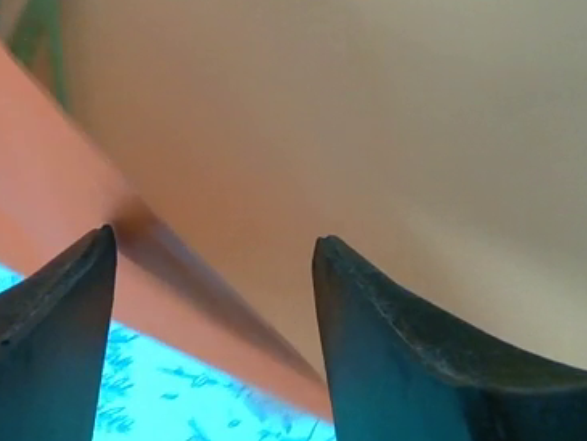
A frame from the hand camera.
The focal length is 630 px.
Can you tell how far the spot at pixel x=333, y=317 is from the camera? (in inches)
5.0 inches
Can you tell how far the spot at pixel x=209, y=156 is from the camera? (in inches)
8.0 inches
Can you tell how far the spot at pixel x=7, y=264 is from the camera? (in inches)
9.1 inches
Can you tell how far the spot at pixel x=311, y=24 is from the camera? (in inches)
7.3 inches
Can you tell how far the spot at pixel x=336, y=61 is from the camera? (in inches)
7.3 inches
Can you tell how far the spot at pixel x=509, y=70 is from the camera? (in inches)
6.9 inches
